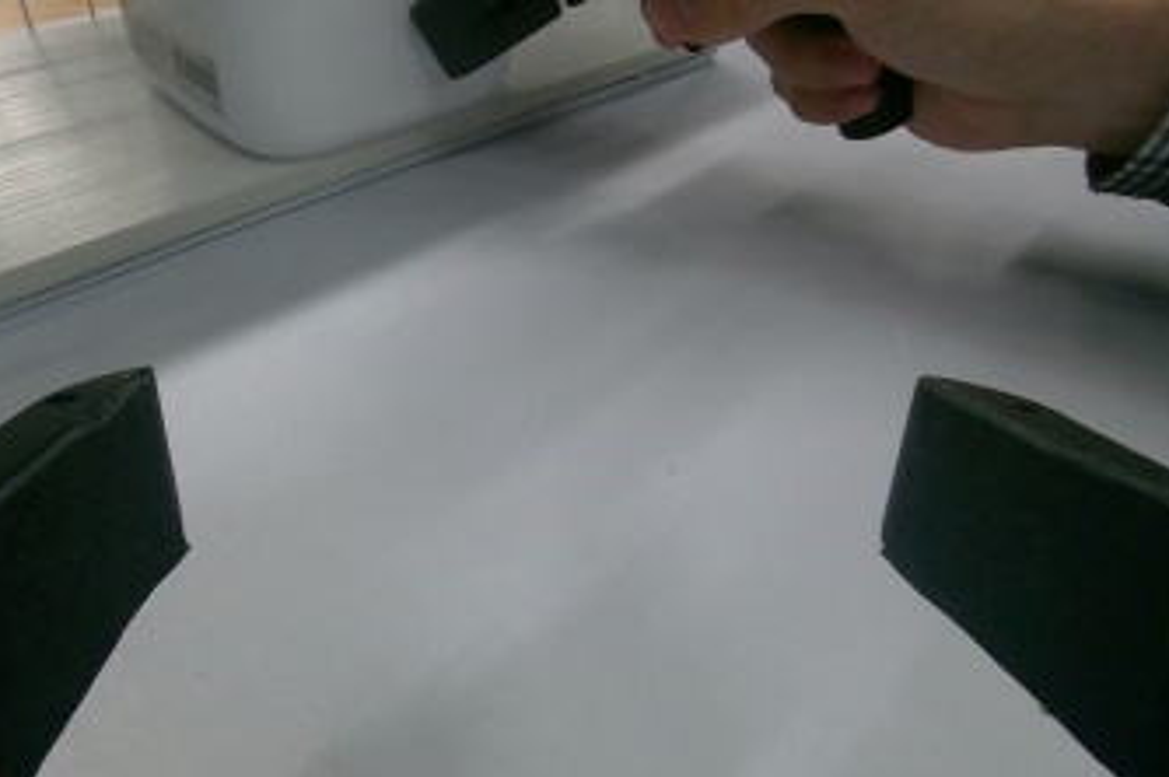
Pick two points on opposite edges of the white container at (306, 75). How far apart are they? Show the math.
Real size ≈ 12.2 cm
Edge pixels: (152, 78), (502, 78)
Size in the image = 502 - 152 = 350 px
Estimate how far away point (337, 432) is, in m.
0.19
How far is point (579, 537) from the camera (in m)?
0.18
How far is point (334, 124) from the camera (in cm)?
23.9
